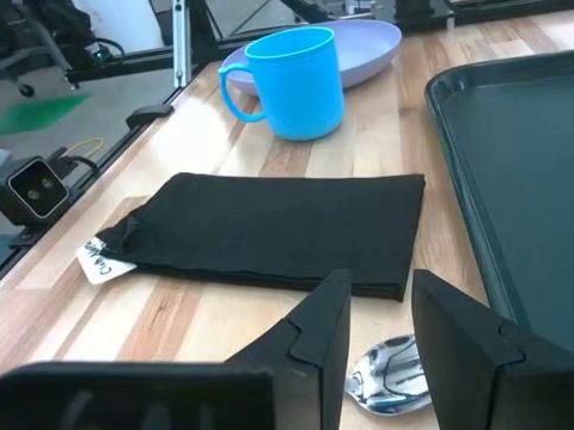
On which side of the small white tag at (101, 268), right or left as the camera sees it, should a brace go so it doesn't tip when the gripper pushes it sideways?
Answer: left
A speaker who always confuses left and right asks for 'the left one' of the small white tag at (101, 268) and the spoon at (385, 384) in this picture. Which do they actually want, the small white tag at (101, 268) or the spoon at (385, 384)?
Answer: the spoon
